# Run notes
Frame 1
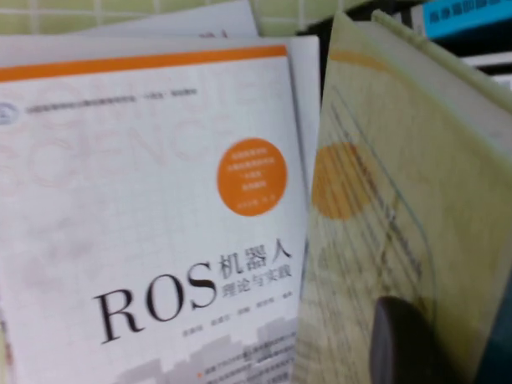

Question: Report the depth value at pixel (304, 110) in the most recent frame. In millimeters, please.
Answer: approx. 365 mm

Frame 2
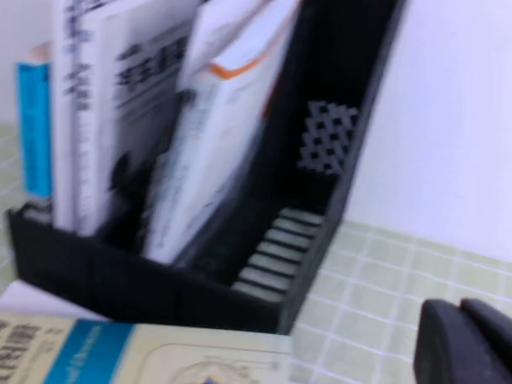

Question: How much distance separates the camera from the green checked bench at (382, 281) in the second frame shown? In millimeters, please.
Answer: approx. 506 mm

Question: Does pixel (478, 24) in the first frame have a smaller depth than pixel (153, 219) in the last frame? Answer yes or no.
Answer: yes

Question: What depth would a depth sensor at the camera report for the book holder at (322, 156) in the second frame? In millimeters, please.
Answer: approx. 544 mm

